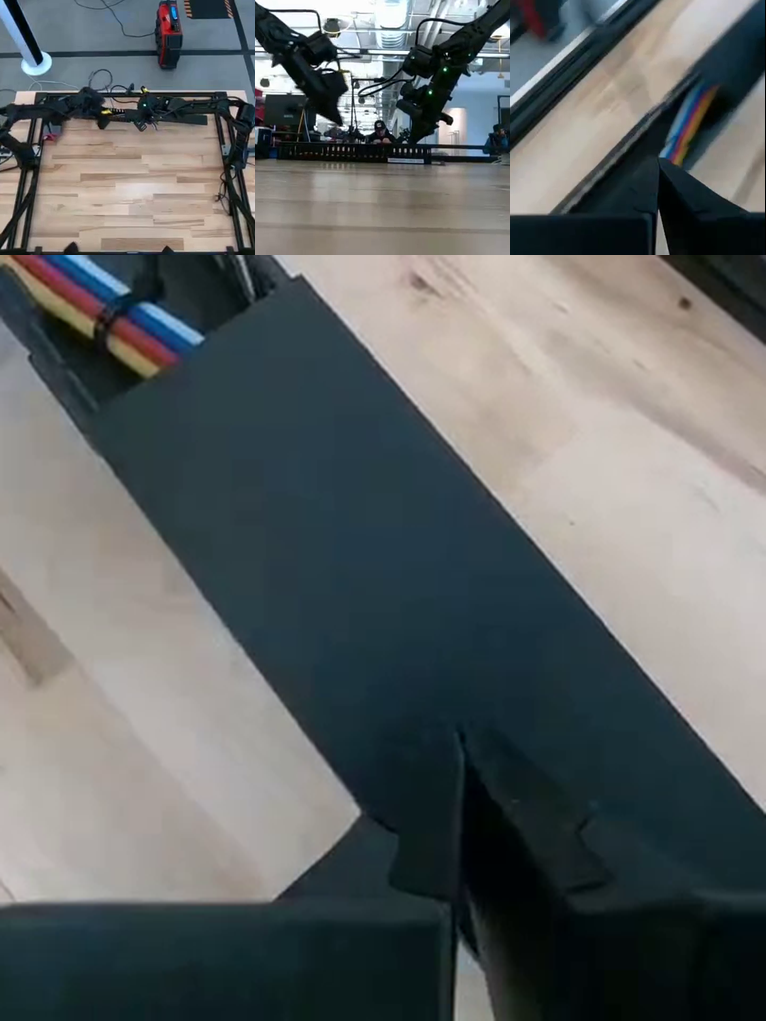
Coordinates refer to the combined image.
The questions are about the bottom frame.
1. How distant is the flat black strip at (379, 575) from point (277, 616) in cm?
1.7
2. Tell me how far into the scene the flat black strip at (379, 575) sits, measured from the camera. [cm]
11.0
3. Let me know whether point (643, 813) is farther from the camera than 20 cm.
No
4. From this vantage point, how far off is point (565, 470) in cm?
16.6
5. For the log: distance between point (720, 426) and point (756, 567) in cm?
3.7
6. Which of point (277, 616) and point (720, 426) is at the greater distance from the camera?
point (720, 426)
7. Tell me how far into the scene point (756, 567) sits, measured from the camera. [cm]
15.8
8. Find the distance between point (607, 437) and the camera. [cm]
16.8
